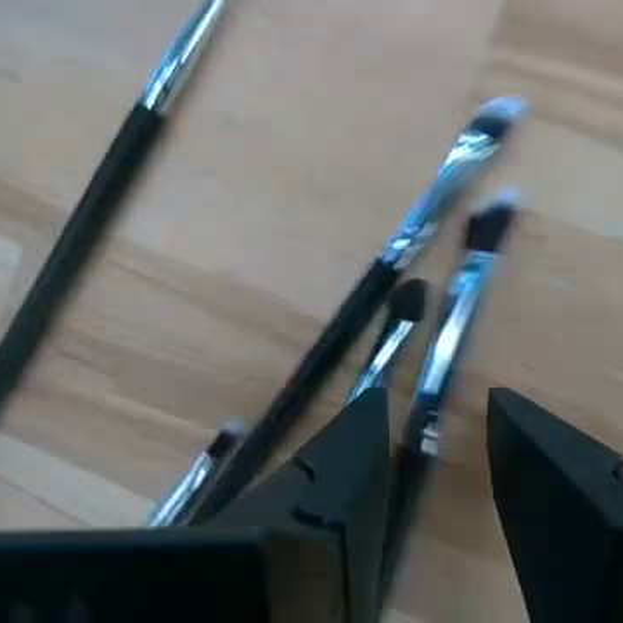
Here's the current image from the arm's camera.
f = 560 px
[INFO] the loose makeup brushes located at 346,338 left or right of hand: left
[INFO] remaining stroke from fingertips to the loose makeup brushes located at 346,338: 1.2 centimeters
